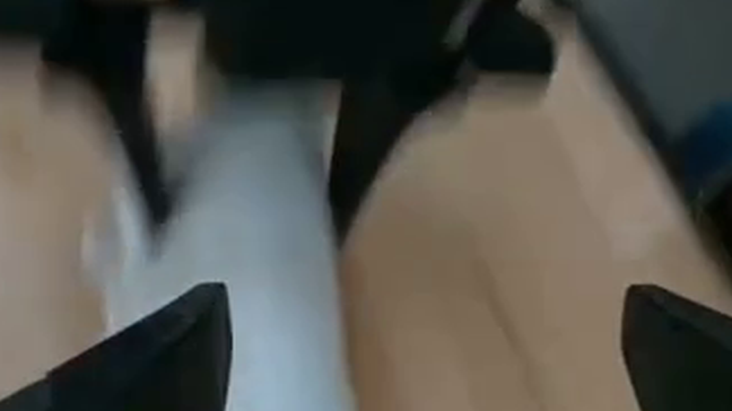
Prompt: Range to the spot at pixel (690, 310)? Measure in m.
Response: Looks like 0.095 metres.

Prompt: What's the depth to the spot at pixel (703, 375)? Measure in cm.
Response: Somewhere near 8.9 centimetres.

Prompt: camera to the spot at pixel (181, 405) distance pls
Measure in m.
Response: 0.085 metres or so.

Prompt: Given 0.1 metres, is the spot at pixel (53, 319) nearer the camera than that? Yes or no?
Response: no

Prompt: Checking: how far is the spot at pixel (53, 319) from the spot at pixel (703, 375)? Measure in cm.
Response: Straight line: 22.1 centimetres.

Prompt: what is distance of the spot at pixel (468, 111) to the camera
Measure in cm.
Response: Roughly 33.3 centimetres from the viewpoint.

